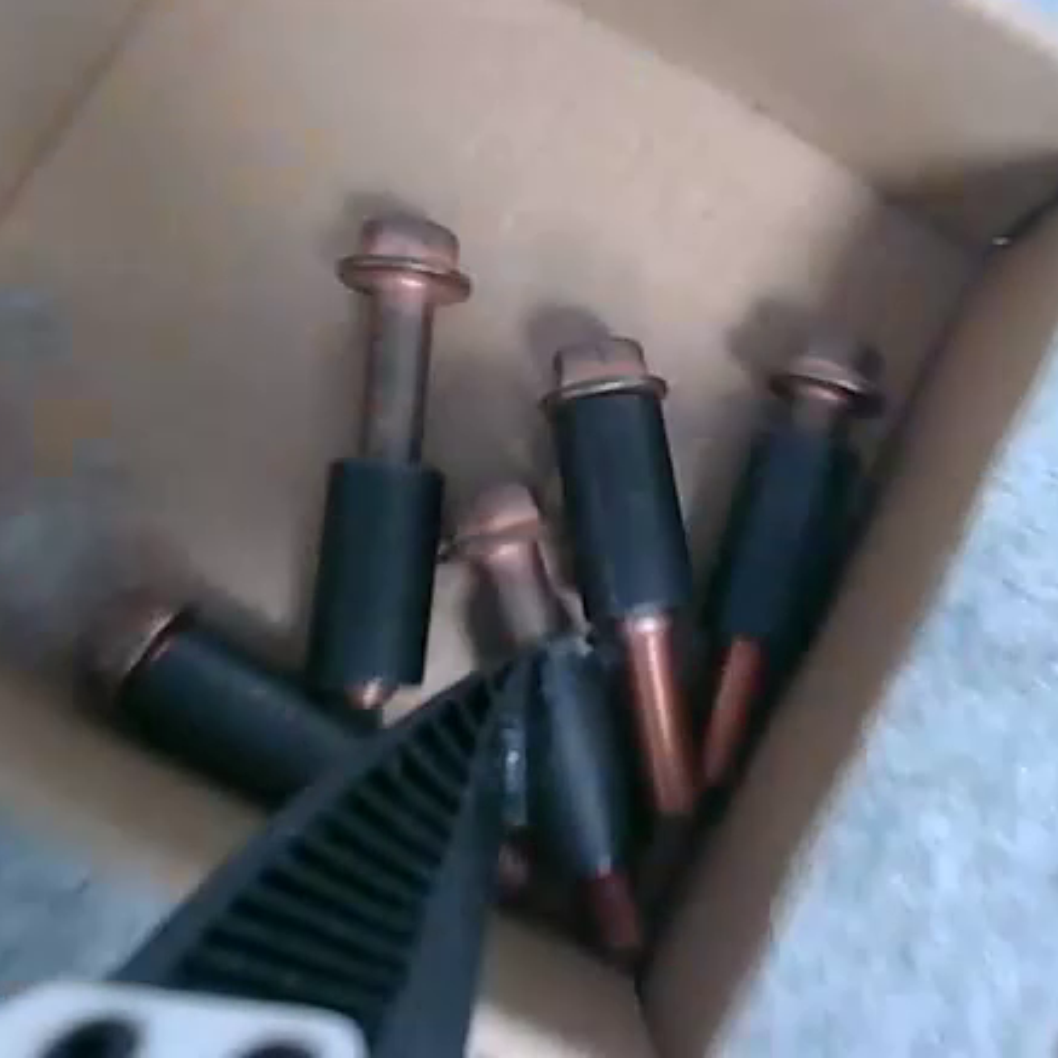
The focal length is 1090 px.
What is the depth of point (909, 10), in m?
0.151
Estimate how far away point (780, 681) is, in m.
0.173
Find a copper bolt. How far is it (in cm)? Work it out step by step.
Pixel: (407, 272)
Opposite edges: (398, 217), (422, 433)
Apparent span = sqrt((422 - 398)^2 + (433 - 217)^2) = 217 px
True span ≈ 3.5 cm
Depth = focal length * true span / apparent span = 1090 * 3.5 / 217 = 17.6 cm
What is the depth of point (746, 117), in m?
0.195
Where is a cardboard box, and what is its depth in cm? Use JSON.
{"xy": [708, 124], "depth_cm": 19.5}
